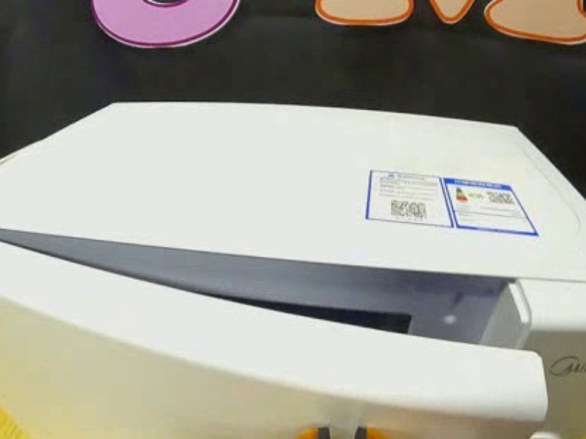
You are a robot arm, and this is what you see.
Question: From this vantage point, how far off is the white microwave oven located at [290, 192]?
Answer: 0.225 m

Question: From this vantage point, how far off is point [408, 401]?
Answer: 0.116 m

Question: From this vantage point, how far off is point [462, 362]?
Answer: 0.124 m

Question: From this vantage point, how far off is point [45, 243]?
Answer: 0.197 m

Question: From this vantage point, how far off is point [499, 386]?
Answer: 0.114 m

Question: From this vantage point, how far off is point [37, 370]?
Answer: 0.180 m

